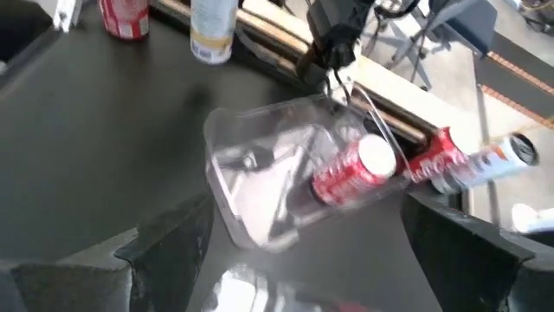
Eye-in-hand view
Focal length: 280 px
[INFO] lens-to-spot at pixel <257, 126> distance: 40.5 centimetres
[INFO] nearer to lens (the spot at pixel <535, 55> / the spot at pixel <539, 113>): The spot at pixel <539, 113>
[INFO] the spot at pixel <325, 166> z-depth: 41.0 centimetres
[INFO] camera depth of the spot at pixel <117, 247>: 6.4 centimetres
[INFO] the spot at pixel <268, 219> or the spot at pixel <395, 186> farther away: The spot at pixel <395, 186>
